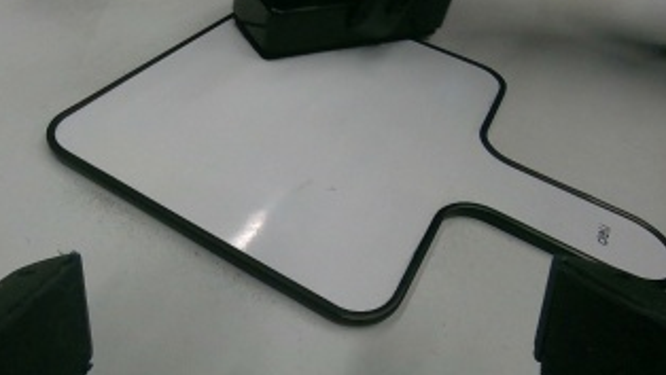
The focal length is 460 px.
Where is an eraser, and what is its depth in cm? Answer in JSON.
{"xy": [331, 13], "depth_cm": 24.3}
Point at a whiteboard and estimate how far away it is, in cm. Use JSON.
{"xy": [289, 164], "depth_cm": 20.0}
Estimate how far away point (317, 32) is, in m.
0.25
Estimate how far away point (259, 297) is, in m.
0.16
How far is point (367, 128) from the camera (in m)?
0.22
